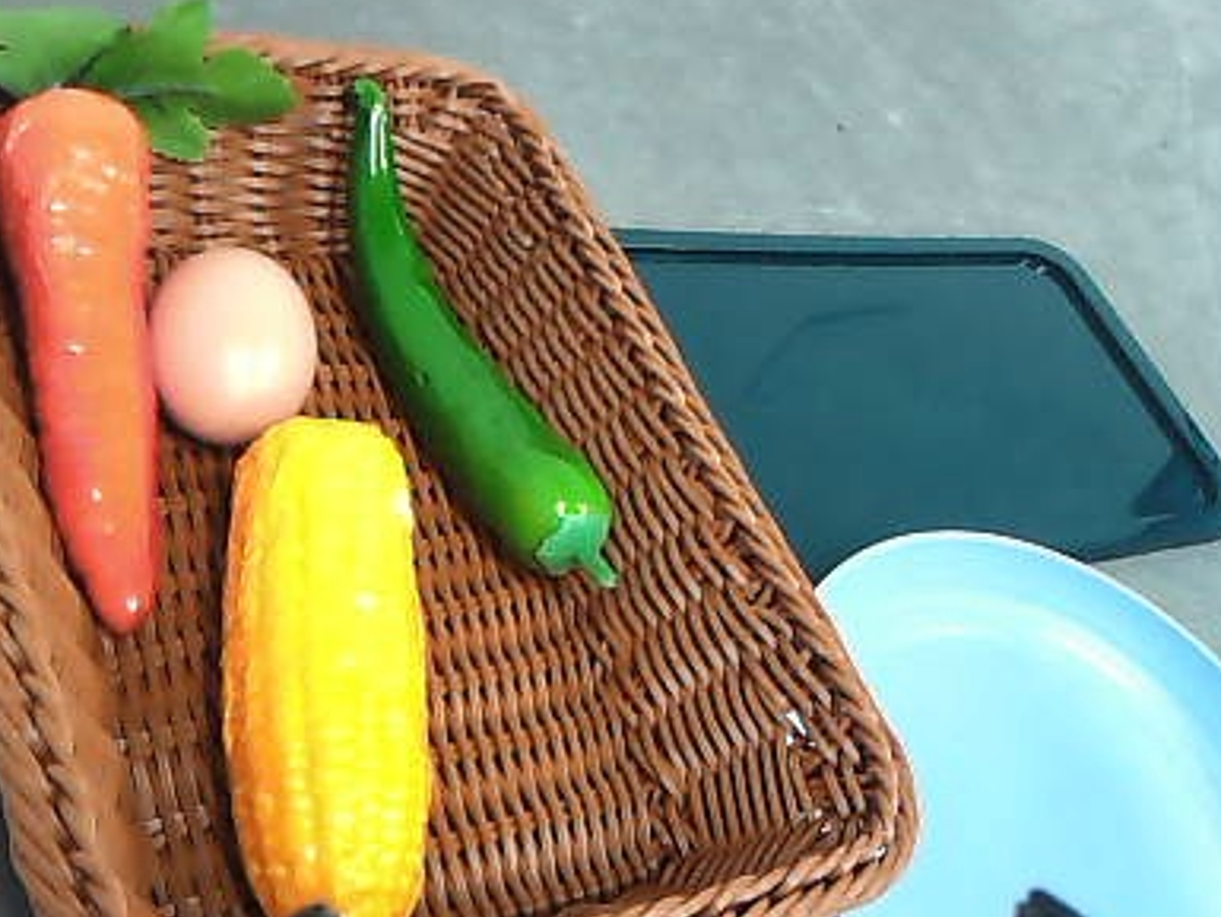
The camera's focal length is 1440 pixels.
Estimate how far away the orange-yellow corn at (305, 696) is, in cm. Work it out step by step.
True size: about 4.4 cm
Edges: (223, 696), (426, 696)
Size in the image = 426 - 223 = 203 px
Distance from the camera = focal length * true size / size in the image = 1440 * 4.4 / 203 = 31.2 cm
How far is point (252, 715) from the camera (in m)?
0.312
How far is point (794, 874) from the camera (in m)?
0.320
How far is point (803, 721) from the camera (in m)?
0.364
